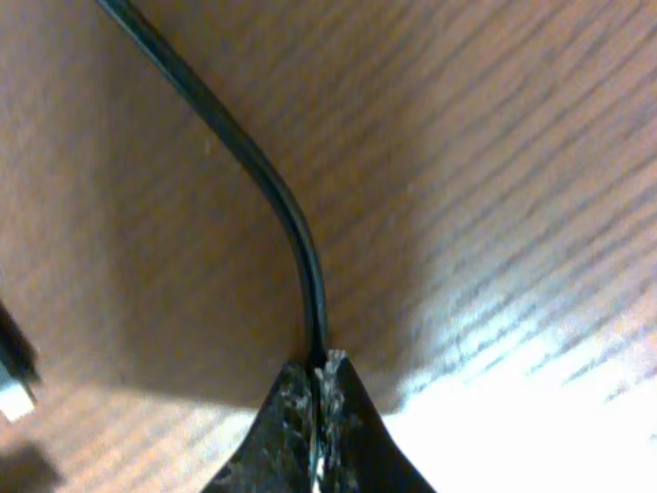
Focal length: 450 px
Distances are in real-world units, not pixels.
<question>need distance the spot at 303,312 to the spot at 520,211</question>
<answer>approx 0.048 meters</answer>
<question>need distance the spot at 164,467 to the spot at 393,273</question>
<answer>approx 0.072 meters</answer>
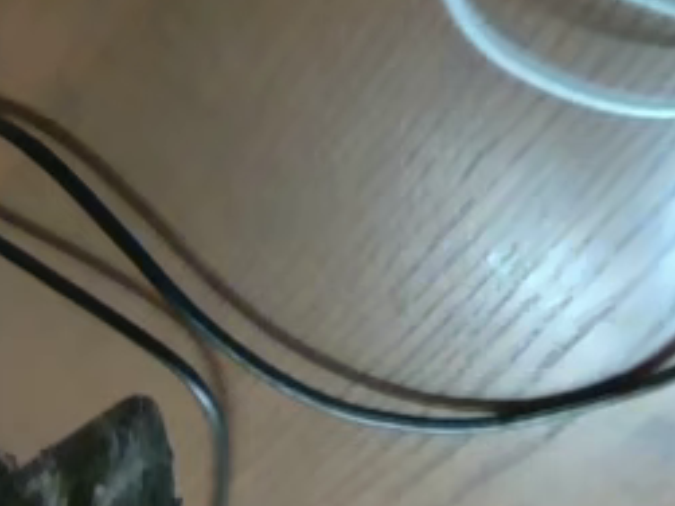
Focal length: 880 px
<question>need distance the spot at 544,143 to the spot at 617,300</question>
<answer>approx 0.050 meters</answer>
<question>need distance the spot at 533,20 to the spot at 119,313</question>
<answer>approx 0.146 meters</answer>
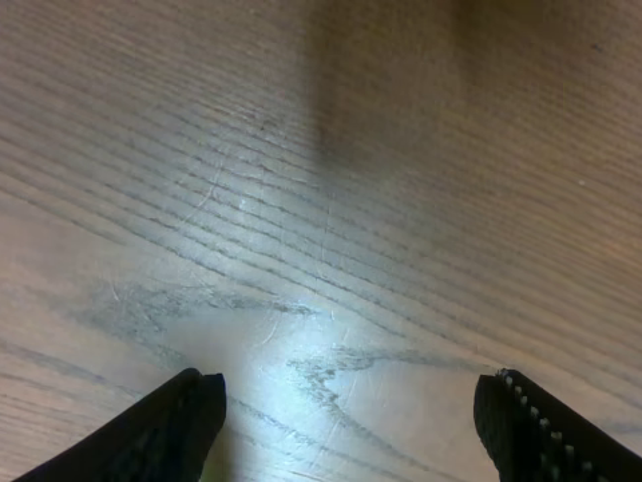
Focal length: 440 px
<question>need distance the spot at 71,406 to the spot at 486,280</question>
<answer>approx 0.214 meters</answer>
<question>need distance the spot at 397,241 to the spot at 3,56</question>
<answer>approx 0.168 meters</answer>
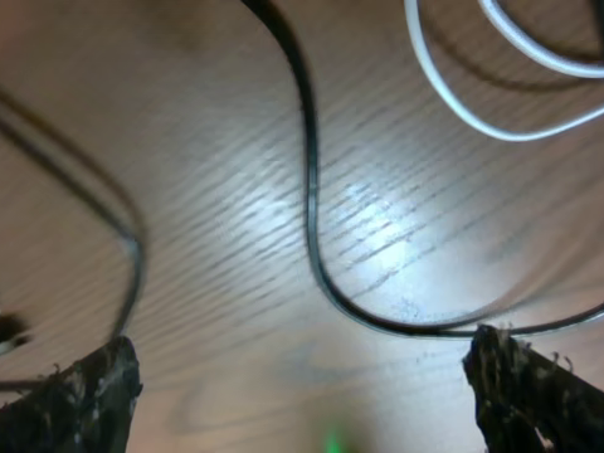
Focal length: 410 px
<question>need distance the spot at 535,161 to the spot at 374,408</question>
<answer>approx 0.178 meters</answer>
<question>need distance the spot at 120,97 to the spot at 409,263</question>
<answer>approx 0.135 meters</answer>
